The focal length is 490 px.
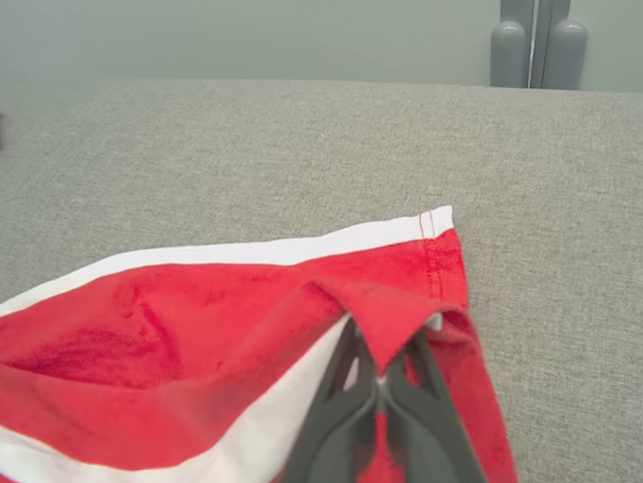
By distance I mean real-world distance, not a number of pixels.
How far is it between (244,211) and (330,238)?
6.6cm

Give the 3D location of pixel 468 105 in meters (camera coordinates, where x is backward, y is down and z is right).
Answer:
(-0.338, -0.093, 0.101)

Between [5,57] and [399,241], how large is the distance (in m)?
0.969

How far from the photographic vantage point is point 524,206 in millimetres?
268

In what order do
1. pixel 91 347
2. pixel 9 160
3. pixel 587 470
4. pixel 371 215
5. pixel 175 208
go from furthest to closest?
pixel 9 160
pixel 175 208
pixel 371 215
pixel 91 347
pixel 587 470

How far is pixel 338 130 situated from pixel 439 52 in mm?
354

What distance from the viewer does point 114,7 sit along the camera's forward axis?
0.759 metres

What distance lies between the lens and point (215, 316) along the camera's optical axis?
0.254m

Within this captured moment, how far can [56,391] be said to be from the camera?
194 mm

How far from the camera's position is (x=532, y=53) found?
589mm

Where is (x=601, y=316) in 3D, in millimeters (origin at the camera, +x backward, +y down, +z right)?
(-219, 35, 132)

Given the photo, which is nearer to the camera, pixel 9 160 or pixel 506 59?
pixel 9 160

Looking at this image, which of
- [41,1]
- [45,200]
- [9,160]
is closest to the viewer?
[45,200]

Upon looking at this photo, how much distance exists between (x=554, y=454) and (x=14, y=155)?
44.5 cm

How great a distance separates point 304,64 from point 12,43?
55.1cm

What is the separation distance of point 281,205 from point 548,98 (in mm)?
193

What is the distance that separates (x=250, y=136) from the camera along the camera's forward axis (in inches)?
14.32

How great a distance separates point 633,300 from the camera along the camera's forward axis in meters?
0.219

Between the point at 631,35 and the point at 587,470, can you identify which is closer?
the point at 587,470

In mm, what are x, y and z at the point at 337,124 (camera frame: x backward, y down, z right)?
(-353, -82, 12)

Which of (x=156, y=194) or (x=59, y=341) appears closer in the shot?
(x=59, y=341)

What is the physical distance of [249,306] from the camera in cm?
25.6

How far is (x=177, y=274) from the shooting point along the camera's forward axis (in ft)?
0.891
